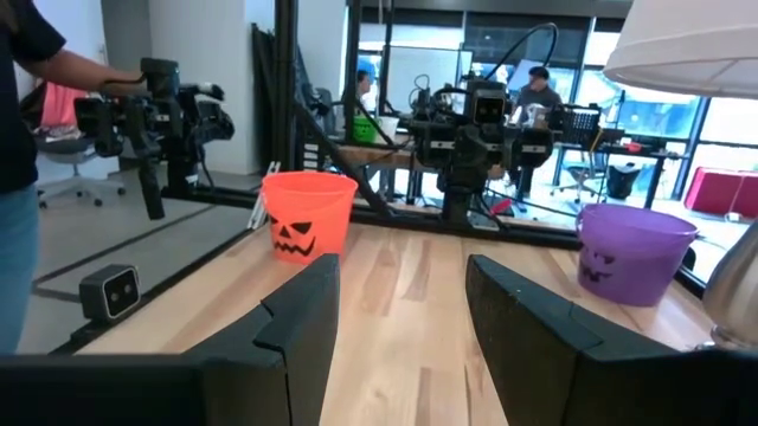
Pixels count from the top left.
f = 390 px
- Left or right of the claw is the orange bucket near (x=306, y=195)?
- left
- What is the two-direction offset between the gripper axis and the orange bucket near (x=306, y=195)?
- left: 11.0 cm, down: 11.3 cm
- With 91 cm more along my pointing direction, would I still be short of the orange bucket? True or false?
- false
